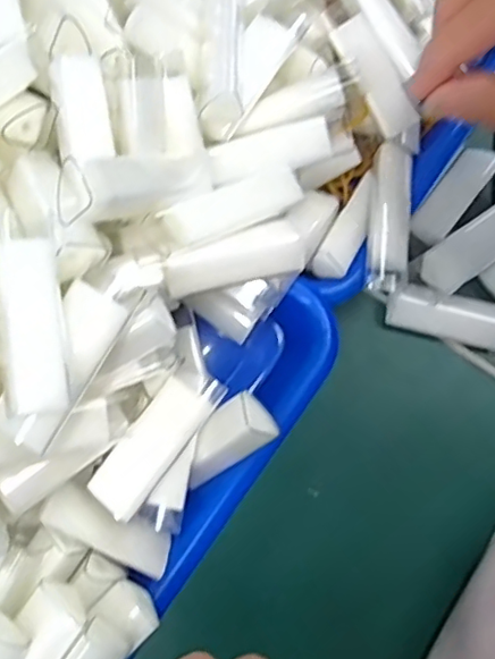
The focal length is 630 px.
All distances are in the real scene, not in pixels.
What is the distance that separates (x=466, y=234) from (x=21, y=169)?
0.694 feet

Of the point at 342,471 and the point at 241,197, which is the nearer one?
the point at 241,197

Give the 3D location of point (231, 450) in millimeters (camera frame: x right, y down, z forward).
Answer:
(-7, 51, 273)

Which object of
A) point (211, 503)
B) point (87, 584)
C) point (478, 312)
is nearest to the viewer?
point (87, 584)

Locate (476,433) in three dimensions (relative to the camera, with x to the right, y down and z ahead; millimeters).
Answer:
(116, 52, 339)

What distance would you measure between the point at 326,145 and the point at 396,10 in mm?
85

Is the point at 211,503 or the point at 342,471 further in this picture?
the point at 342,471

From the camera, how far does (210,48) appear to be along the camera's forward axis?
0.259m

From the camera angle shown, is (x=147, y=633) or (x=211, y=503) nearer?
(x=147, y=633)

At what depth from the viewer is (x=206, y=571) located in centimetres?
31.4

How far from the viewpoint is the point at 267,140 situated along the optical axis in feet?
0.857

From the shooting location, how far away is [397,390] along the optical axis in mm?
345

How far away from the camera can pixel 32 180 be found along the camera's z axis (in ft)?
0.740

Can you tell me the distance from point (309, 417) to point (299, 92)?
6.48 inches

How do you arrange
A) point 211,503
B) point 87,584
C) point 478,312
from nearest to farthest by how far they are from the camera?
point 87,584, point 211,503, point 478,312

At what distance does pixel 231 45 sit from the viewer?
261 mm

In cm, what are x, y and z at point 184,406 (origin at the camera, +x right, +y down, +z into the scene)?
(-2.5, 3.0, 25.3)

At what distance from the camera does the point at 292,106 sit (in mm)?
267

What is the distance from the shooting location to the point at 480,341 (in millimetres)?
317

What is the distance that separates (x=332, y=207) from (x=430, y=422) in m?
0.128

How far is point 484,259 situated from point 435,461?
0.348ft

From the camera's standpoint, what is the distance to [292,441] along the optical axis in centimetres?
33.5

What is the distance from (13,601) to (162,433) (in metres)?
0.082
